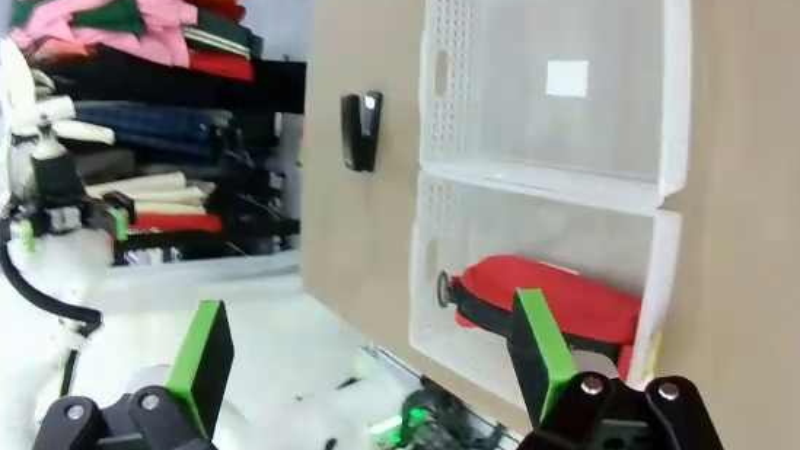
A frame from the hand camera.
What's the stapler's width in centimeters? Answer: 5.4
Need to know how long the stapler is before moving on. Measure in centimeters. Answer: 12.0
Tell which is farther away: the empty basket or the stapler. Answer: stapler
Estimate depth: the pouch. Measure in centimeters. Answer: 41.0
